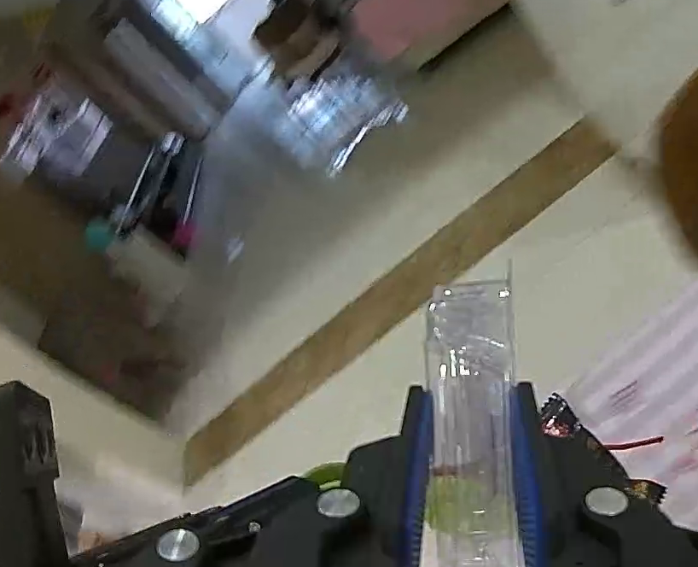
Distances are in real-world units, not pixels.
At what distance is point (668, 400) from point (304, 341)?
175.0cm

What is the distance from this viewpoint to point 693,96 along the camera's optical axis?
0.366m

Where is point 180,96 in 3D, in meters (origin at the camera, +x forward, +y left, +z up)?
(5.540, 2.008, 2.074)

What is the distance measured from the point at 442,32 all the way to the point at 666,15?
1.798 m

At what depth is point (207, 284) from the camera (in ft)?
9.954

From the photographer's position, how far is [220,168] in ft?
14.114

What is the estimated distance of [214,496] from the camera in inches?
73.55

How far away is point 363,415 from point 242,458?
1.940ft

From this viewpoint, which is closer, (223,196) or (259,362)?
(259,362)

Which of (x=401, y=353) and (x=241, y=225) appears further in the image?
(x=241, y=225)

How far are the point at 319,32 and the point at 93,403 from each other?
8.005 feet

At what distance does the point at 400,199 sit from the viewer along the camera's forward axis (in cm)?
214.7

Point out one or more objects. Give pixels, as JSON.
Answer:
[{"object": "clear plastic tray", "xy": [474, 459]}]

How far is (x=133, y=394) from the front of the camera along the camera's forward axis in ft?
9.472

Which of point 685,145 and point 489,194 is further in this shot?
point 489,194

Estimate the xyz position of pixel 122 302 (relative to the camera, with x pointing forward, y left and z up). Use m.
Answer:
(2.301, 1.071, -0.093)

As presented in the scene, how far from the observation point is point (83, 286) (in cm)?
221.2

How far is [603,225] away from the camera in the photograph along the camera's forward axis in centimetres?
135.0
